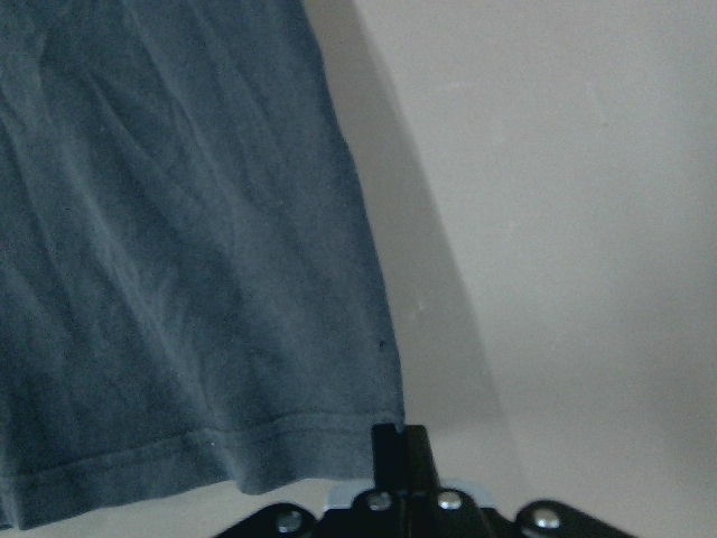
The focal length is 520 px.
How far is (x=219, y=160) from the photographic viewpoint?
19.6 cm

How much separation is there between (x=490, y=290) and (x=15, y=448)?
20.1 cm

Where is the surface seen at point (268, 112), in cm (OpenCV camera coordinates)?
(-3.4, -5.8, 19.3)

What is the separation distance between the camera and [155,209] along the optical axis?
20.3cm

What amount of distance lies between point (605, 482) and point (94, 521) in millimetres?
210

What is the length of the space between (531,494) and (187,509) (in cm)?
14.1

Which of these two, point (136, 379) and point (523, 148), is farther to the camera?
point (136, 379)

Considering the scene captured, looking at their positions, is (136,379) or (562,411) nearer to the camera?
(562,411)

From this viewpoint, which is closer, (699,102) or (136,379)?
(699,102)

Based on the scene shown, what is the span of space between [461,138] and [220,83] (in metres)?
0.093

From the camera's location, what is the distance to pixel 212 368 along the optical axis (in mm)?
200

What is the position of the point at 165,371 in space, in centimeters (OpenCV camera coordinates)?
(-7.9, 4.2, 20.9)

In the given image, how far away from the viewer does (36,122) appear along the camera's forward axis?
0.205 m

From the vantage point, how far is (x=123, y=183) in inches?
7.98

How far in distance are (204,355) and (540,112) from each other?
15.5cm

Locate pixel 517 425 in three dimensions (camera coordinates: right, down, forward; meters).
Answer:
(0.059, 0.059, 0.193)

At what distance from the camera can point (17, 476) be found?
0.691 ft

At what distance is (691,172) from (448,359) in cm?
10.8

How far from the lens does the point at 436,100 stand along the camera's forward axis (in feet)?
0.631

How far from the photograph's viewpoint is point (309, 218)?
19.2 centimetres

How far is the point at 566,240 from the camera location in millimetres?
188
